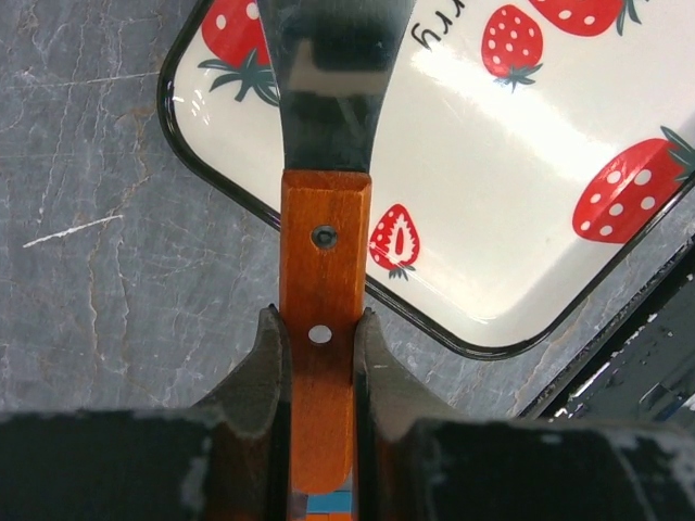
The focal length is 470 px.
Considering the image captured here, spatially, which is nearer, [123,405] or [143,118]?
[143,118]

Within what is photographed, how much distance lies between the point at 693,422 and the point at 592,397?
0.231ft

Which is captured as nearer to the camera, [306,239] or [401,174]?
[306,239]

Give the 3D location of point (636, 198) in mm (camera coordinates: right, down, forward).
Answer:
(164, -35, 270)

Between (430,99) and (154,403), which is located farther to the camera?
(154,403)

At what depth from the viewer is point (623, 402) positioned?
0.319 metres

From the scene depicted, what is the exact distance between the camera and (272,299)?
29.8 cm

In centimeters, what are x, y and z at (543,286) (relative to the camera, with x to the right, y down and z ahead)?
(11.9, 1.6, 28.8)

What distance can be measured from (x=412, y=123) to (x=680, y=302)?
203 mm

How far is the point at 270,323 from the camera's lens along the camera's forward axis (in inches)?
4.81

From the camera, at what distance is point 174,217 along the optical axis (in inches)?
11.07

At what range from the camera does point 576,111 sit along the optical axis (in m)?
0.260

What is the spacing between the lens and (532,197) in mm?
274

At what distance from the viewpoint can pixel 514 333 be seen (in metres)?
0.291

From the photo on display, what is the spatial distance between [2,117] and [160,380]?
186 millimetres

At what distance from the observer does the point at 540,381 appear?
1.038 feet

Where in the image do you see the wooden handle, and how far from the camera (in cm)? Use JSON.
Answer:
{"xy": [323, 272], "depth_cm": 12.4}

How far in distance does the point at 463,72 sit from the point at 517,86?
1.21 inches
